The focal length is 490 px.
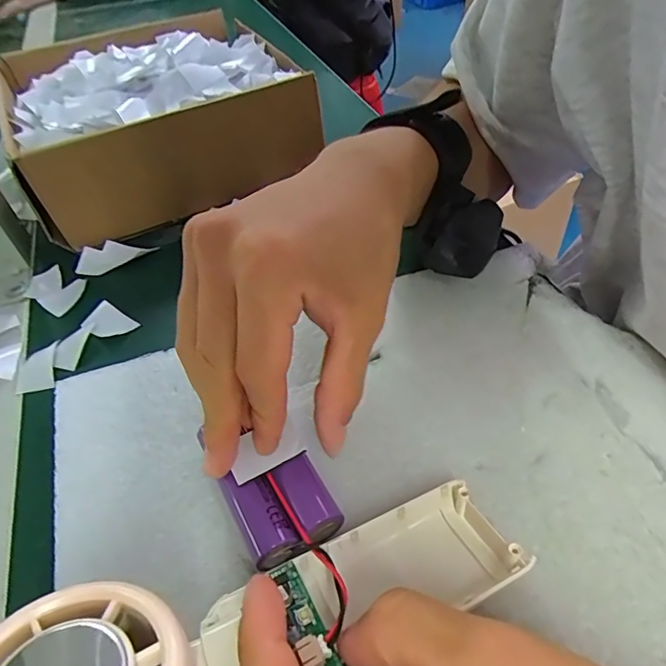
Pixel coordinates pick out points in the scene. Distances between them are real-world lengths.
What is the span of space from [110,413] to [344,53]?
116.9 cm

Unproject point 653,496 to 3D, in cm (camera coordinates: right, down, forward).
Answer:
(12.7, 6.5, 18.7)

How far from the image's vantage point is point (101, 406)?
0.804 ft

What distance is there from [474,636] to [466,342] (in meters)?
0.160

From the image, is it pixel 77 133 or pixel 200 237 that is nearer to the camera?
pixel 200 237

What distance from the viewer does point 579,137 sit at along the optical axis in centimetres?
25.8

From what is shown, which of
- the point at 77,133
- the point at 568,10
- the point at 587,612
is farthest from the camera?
the point at 77,133

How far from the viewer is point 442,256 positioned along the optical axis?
0.257 meters

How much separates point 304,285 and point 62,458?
14.7 cm

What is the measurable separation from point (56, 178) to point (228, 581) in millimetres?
262

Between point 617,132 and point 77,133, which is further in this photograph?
point 77,133

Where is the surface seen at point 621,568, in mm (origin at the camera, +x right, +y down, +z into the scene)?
(104, 85, 171)

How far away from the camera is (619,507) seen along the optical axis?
7.35 inches

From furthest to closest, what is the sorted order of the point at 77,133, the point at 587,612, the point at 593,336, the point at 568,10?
the point at 77,133 → the point at 593,336 → the point at 568,10 → the point at 587,612

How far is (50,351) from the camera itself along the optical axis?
28.4cm

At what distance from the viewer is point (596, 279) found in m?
0.284

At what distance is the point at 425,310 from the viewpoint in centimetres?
27.0

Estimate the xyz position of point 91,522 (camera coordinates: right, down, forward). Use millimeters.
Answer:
(-97, 77, 203)

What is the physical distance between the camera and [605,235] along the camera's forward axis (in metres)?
0.253

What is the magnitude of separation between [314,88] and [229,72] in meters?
0.062

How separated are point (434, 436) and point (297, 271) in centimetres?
10.4

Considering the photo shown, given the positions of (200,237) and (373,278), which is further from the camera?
(373,278)

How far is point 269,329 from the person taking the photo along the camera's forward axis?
16.8 cm
